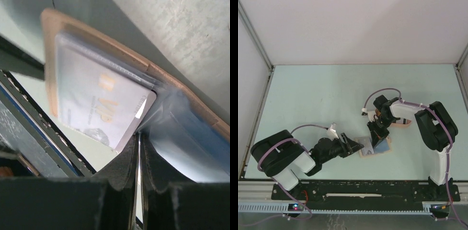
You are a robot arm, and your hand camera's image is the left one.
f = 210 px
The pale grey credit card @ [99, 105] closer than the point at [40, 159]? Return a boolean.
True
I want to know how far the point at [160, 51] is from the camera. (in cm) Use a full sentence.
The point at [160, 51] lies at roughly 9.8 centimeters from the camera.
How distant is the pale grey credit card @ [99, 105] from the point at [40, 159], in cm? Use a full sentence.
The real-world distance between the point at [40, 159] and the pale grey credit card @ [99, 105] is approximately 40.2 centimeters.
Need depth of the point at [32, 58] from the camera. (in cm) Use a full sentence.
Looking through the camera, the point at [32, 58] is about 14.2 centimeters away.
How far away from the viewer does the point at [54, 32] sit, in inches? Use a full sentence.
The estimated depth of the point at [54, 32] from the camera is 4.4 inches.
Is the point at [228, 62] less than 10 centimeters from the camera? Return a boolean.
True
